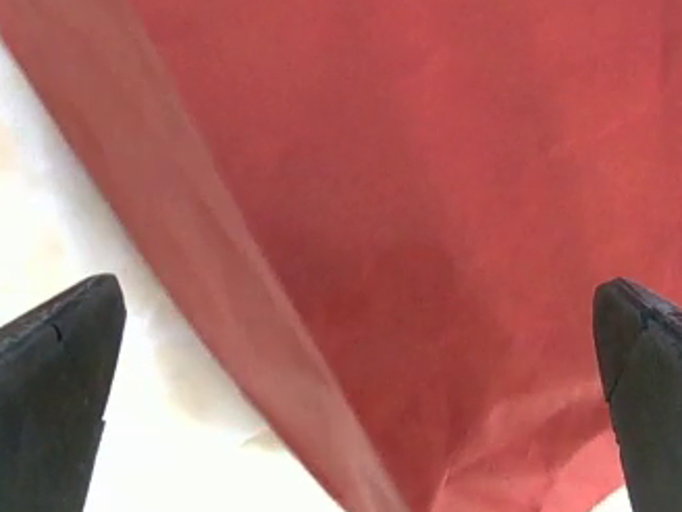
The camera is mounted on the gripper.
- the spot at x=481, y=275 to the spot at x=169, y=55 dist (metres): 0.090
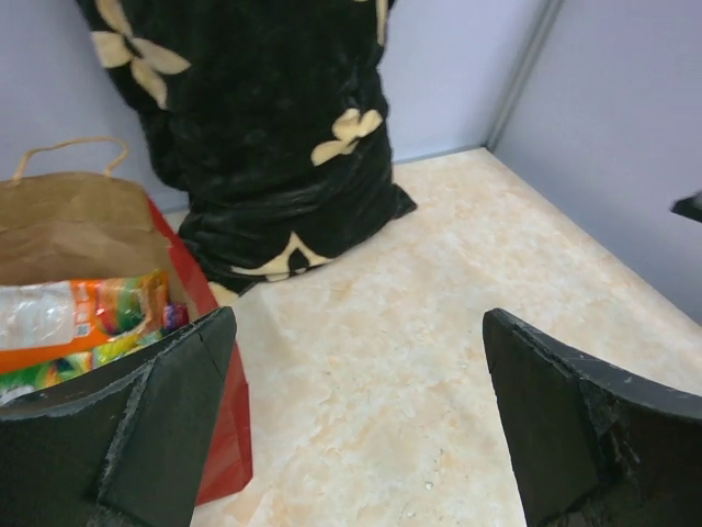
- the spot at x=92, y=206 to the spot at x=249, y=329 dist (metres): 0.251
